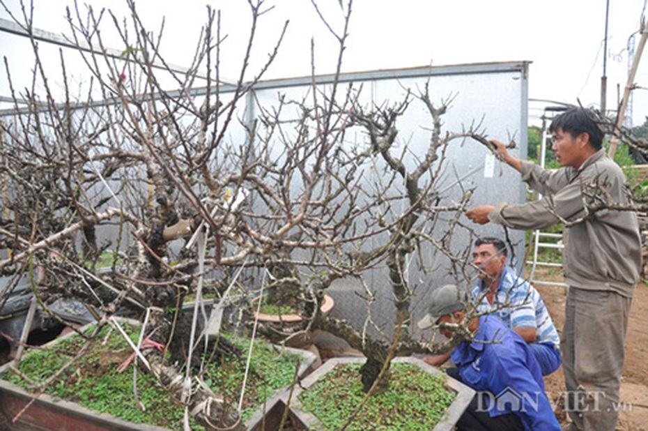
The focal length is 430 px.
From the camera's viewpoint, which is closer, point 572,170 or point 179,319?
point 179,319

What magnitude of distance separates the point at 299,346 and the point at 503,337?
1726 millimetres

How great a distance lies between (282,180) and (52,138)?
5498mm

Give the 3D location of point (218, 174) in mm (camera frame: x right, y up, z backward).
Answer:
(-645, 253, -2607)

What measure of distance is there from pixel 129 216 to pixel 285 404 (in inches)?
53.3

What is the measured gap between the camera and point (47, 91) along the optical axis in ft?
4.82

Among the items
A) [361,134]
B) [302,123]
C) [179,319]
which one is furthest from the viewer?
[361,134]

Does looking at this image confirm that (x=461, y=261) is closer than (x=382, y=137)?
Yes

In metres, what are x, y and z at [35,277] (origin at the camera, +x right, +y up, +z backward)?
(-2.60, -0.56, -3.85)

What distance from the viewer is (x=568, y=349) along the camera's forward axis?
116 inches

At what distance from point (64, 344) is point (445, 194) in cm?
354

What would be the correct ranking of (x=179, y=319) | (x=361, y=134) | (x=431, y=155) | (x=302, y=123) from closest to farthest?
(x=302, y=123) < (x=179, y=319) < (x=431, y=155) < (x=361, y=134)

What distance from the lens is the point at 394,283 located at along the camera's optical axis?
2855mm

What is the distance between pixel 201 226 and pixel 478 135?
2622 mm

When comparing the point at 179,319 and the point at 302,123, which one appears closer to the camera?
the point at 302,123

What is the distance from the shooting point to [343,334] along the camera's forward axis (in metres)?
2.16

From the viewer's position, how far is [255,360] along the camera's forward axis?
8.95ft

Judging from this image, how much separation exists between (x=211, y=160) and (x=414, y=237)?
118 inches

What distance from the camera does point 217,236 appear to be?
92 centimetres

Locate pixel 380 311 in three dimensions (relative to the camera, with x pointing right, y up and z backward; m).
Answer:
(0.62, -1.05, -4.69)

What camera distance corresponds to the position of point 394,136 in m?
2.97

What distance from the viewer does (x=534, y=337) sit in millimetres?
2689

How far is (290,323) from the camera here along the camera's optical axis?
3.76m
